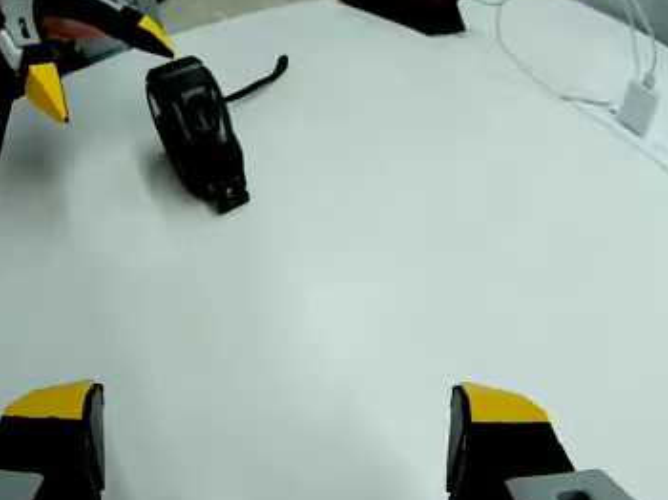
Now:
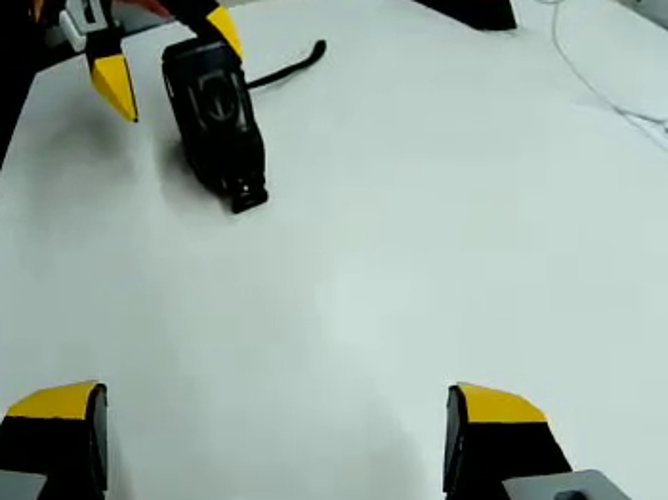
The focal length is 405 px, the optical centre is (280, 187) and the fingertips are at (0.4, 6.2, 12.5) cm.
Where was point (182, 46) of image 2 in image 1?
[165, 68]
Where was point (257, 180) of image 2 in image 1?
[239, 183]
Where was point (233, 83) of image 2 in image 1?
[213, 98]
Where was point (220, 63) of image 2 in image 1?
[201, 82]
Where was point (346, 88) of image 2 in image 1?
[312, 97]
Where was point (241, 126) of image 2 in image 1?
[221, 137]
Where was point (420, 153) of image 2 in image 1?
[383, 150]
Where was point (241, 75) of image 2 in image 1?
[218, 91]
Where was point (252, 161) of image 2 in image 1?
[234, 166]
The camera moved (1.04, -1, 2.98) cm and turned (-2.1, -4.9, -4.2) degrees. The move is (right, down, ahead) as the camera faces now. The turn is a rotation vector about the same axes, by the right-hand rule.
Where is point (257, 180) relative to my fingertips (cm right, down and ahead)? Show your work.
Same point in image 1: (239, 183)
Lens distortion: small
With the camera's turn undone = (239, 183) rotated by (2.1, 4.9, 4.2) degrees = (275, 166)
Shift in x = 275 - 257 = 18 px
Pixels from centre = 275 - 280 = -5 px
Depth = (focal length · move right - pixels from centre · move ahead) / shift = (405 · 1.04 - (-5) · 2.98) / 18 = (421.2 - (-14.9)) / 18 = 436.1 / 18 = 24.2 cm
Right of the camera = (x - centre x) · depth / focal length = (257 - 280) · 24.2 / 405 = -1.4 cm
Down from the camera = (y - centre y) · depth / focal length = (180 - 187) · 24.2 / 405 = -0.4 cm
From the fingertips = (right, down, depth) - fingertips = (-1.4, -0.4, 24.2) - (0.4, 6.2, 12.5) = (-1.8, -6.6, 11.7) cm
Would closing now pinch that exact spot? no
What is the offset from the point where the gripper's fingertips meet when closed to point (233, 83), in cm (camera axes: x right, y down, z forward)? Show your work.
Same point in image 1: (213, 98)
Lens distortion: small
With the camera's turn undone = (213, 98) rotated by (2.1, 4.9, 4.2) degrees = (255, 80)
Shift in x = 255 - 233 = 22 px
Pixels from centre = 255 - 280 = -25 px
Depth = (focal length · move right - pixels from centre · move ahead) / shift = (405 · 1.04 - (-25) · 2.98) / 22 = (421.2 - (-74.5)) / 22 = 495.7 / 22 = 22.5 cm
Right of the camera ≈ -2.7 cm
Down from the camera ≈ -6.0 cm
From the fingertips = (right, down, depth) - fingertips = (-2.7, -6.0, 22.5) - (0.4, 6.2, 12.5) = (-3.1, -12.2, 10.0) cm
Would closing now pinch that exact spot? no
